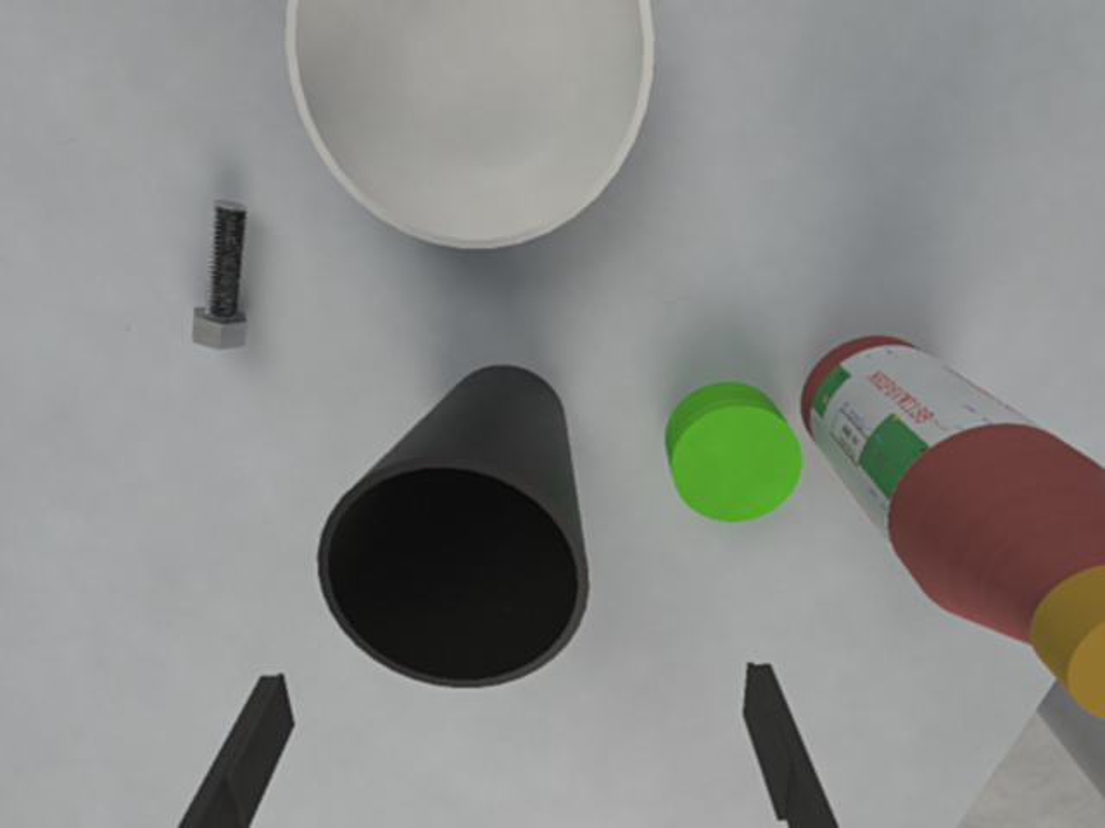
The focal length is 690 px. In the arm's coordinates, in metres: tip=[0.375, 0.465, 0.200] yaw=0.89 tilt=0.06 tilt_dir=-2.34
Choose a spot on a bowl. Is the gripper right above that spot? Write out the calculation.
Bowl: at (472, 107)
Going straight down, the gripper lands at: (554, 435)
Gap right in the picture ≈ -0.029 m
Gap up in the picture ≈ 0.110 m
Picture right, in the arm's axes = (cos(yaw), sin(yaw)) = (cos(0.89), sin(0.89)) = (0.629, 0.777)
Picture up, in the arm's axes = (-sin(yaw), cos(yaw)) = (-0.777, 0.629)
Move = gap right × picture right + gap up × picture up = -0.029 × (0.629, 0.777) + 0.110 × (-0.777, 0.629) = (-0.104, 0.047) m
New position = tip + move = (0.375, 0.465) + (-0.104, 0.047) = (0.271, 0.512) m
Length of the move = √((-0.104)² + 0.047²) = 0.114 m
Lined up (within 0.02 m)? 0.114 ≥ 0.02, so no
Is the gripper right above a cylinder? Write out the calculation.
Cylinder: at (731, 452)
Going straight down, the gripper lands at: (554, 435)
Gap right in the picture ≈ 0.066 m
Gap up in the picture ≈ -0.013 m
Picture right, in the arm's axes = (cos(yaw), sin(yaw)) = (cos(0.89), sin(0.89)) = (0.629, 0.777)
Picture up, in the arm's axes = (-sin(yaw), cos(yaw)) = (-0.777, 0.629)
Move = gap right × picture right + gap up × picture up = 0.066 × (0.629, 0.777) + (-0.013) × (-0.777, 0.629) = (0.052, 0.043) m
New position = tip + move = (0.375, 0.465) + (0.052, 0.043) = (0.427, 0.508) m
Length of the move = √(0.052² + 0.043²) = 0.067 m
Lined up (within 0.02 m)? 0.067 ≥ 0.02, so no
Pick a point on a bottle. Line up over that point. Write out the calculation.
Bottle: at (971, 501)
Going straight down, the gripper lands at: (554, 435)
Gap right in the picture ≈ 0.106 m
Gap up in the picture ≈ 0.014 m (as if seen from straight overhead; perspective puts the point's pixel below the landing spot)
Picture right, in the arm's axes = (cos(yaw), sin(yaw)) = (cos(0.89), sin(0.89)) = (0.629, 0.777)
Picture up, in the arm's axes = (-sin(yaw), cos(yaw)) = (-0.777, 0.629)
Move = gap right × picture right + gap up × picture up = 0.106 × (0.629, 0.777) + 0.014 × (-0.777, 0.629) = (0.056, 0.091) m
New position = tip + move = (0.375, 0.465) + (0.056, 0.091) = (0.431, 0.556) m
Length of the move = √(0.056² + 0.091²) = 0.107 m
Lined up before moving (within 0.02 m)? 0.107 ≥ 0.02, so no
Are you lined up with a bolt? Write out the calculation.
Bolt: at (225, 282)
Going straight down, the gripper lands at: (554, 435)
Gap right in the picture ≈ -0.127 m
Gap up in the picture ≈ 0.052 m
Picture right, in the arm's axes = (cos(yaw), sin(yaw)) = (cos(0.89), sin(0.89)) = (0.629, 0.777)
Picture up, in the arm's axes = (-sin(yaw), cos(yaw)) = (-0.777, 0.629)
Move = gap right × picture right + gap up × picture up = -0.127 × (0.629, 0.777) + 0.052 × (-0.777, 0.629) = (-0.120, -0.066) m
New position = tip + move = (0.375, 0.465) + (-0.120, -0.066) = (0.255, 0.399) m
Length of the move = √((-0.120)² + (-0.066)²) = 0.137 m
Lined up (within 0.02 m)? 0.137 ≥ 0.02, so no
